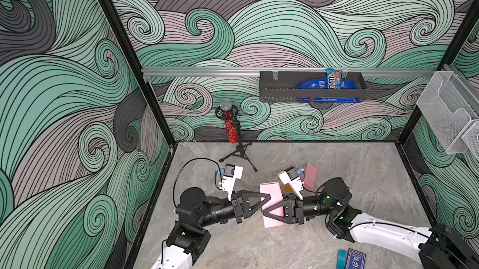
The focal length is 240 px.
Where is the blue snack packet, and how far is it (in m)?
(334, 80), 0.917 m
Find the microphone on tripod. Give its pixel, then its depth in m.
(226, 110), 1.016 m
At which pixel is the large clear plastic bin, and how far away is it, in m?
(447, 108), 0.801 m
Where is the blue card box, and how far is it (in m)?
(356, 260), 0.839 m
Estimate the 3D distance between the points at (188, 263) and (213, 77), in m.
0.758
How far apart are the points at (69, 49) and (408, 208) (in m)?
1.264
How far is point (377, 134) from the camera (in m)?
1.251
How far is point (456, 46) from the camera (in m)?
0.874
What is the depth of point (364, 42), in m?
0.902
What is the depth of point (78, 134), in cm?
68.9
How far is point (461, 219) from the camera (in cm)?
88.4
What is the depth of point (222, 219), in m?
0.618
